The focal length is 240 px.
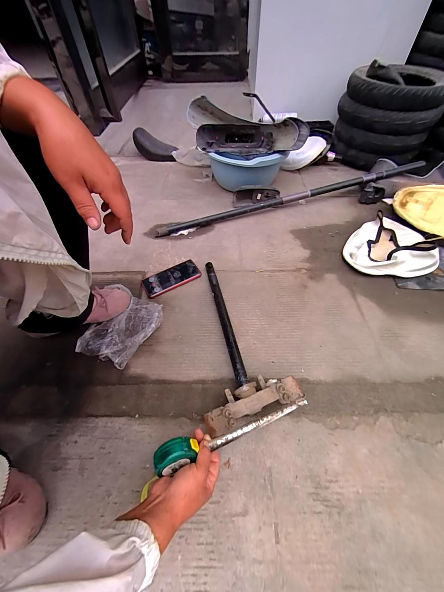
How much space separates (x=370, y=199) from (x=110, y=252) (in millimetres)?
964

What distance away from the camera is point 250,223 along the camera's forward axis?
0.84 meters

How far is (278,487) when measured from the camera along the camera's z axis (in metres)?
0.40

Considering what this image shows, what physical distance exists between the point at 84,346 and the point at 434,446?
0.72 metres

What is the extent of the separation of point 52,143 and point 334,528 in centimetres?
65.0

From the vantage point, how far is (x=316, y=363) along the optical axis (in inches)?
21.14

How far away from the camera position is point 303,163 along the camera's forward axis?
1.01 meters

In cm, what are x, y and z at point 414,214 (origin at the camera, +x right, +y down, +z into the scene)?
(64.4, -27.2, 79.2)

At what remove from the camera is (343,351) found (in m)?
0.55

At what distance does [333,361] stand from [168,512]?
0.42 metres

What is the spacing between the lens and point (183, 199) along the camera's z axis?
0.93m

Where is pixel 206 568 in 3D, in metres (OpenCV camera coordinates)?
(-0.023, 0.400, 0.347)

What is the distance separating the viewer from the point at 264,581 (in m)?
0.34

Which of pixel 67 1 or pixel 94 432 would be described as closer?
pixel 94 432

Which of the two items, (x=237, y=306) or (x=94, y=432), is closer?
(x=94, y=432)

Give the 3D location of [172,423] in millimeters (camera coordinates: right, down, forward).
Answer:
(-98, 249, 463)

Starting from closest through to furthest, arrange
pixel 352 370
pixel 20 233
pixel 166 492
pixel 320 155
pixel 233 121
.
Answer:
pixel 20 233
pixel 166 492
pixel 352 370
pixel 233 121
pixel 320 155

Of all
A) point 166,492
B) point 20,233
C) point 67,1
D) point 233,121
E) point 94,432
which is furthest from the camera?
point 233,121

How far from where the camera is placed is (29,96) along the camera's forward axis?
0.799 feet

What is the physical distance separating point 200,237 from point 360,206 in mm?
641

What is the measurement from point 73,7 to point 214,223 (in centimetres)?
67.2

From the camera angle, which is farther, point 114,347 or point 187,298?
point 187,298

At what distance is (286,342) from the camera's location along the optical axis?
1.862 feet
